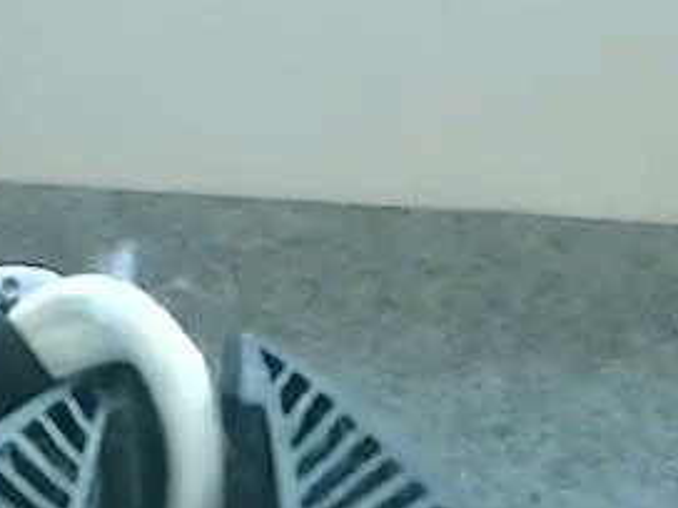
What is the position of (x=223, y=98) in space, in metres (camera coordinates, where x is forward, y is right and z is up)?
(0.498, -0.052, 0.070)

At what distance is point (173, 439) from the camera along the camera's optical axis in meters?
0.120

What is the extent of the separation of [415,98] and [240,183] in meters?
0.090

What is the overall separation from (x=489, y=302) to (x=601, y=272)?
0.203 feet

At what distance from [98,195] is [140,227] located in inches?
1.31

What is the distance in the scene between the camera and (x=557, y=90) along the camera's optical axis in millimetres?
509

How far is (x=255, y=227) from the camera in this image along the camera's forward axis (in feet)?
1.667

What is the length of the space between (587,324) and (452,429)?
3.68 inches

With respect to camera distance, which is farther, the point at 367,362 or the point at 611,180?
the point at 611,180

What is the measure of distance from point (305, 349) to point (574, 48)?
0.603 feet

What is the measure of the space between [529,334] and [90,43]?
22.3cm

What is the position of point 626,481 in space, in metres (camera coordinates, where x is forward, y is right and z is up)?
(0.399, 0.098, -0.077)

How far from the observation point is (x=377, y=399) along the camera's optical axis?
419mm

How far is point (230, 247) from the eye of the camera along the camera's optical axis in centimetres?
49.3

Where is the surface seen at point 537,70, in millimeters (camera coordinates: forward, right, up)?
(503, 89, 82)

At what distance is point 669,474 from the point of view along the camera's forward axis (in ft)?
1.326

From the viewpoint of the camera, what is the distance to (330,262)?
0.491m

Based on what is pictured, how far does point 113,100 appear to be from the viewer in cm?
49.5

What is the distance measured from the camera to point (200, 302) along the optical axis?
45.8 cm
